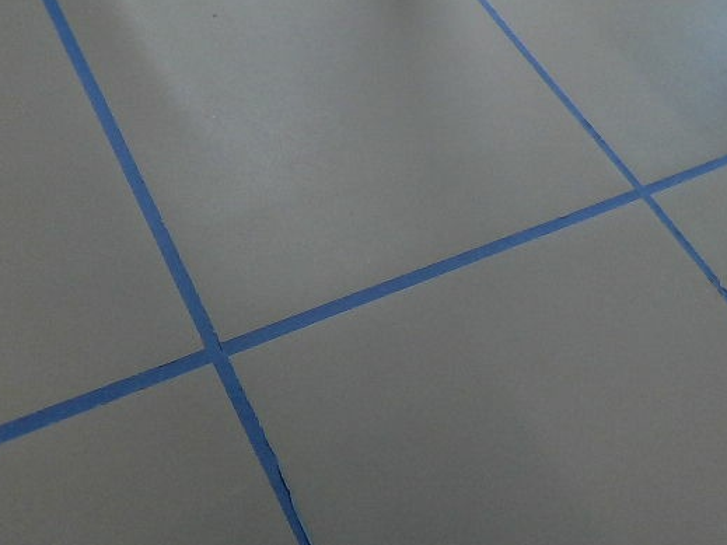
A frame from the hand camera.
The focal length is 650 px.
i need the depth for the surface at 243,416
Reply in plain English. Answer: The z-distance from the camera to the surface at 243,416 is 37.6 centimetres.
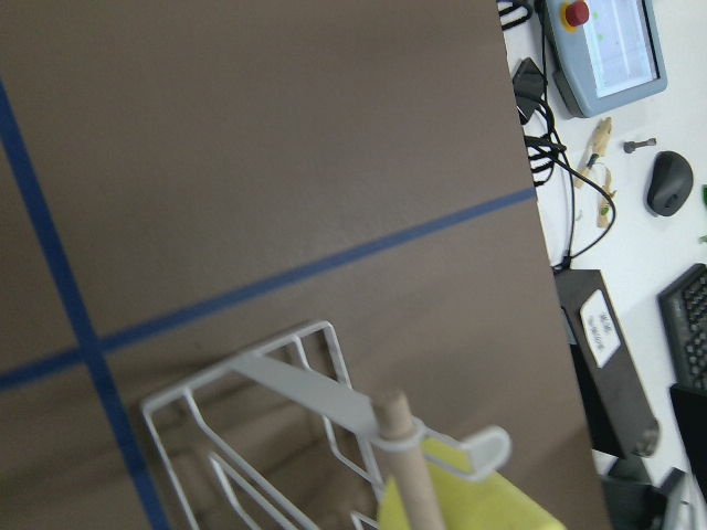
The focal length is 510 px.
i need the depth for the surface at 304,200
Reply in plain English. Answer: The z-distance from the camera to the surface at 304,200 is 36.2 centimetres.
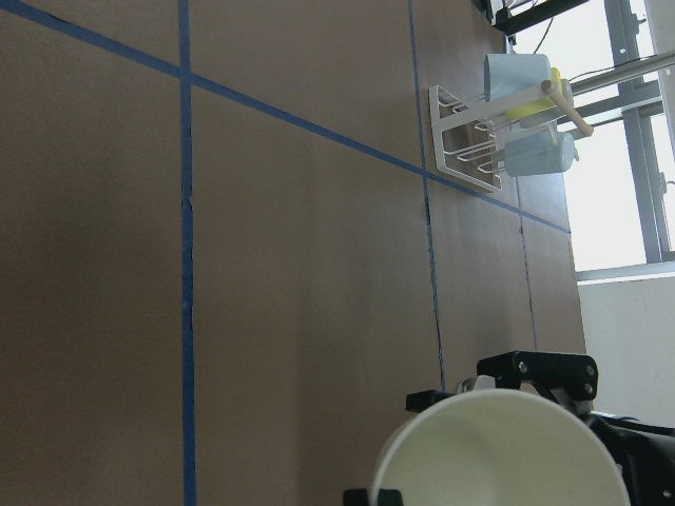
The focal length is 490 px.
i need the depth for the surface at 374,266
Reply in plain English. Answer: The z-distance from the camera to the surface at 374,266 is 57.0 centimetres.
